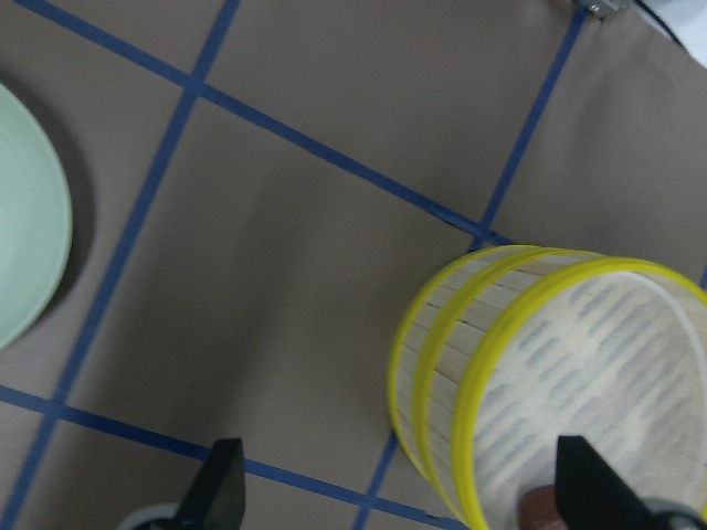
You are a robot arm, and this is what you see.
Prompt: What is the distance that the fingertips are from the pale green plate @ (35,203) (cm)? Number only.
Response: 27.4

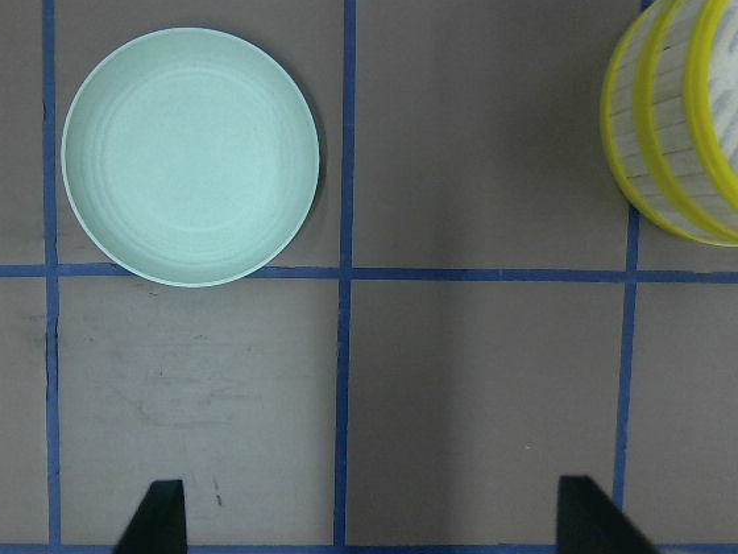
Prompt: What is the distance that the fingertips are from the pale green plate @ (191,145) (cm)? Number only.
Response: 38.9

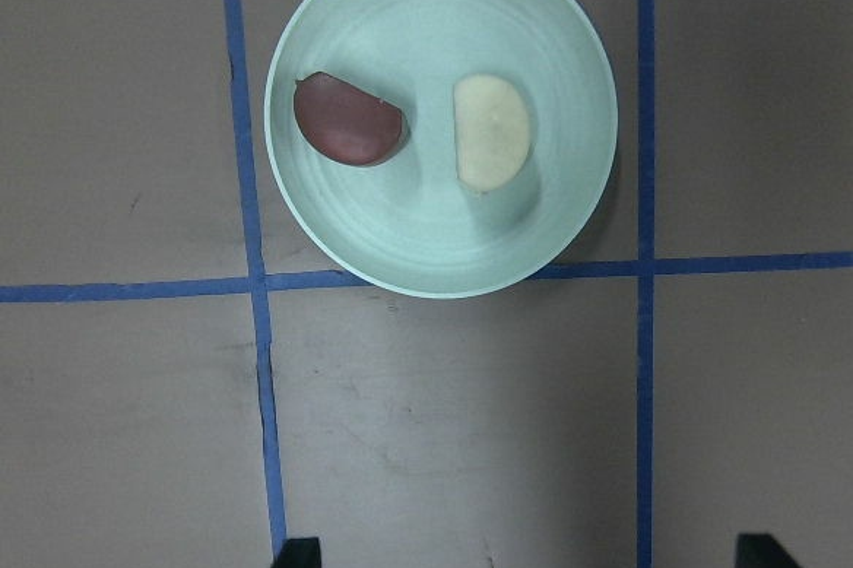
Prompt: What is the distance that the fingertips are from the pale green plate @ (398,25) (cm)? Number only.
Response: 32.7

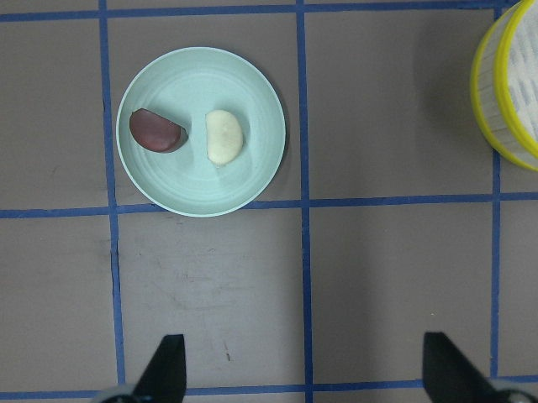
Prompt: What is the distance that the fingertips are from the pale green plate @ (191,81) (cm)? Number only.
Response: 39.3

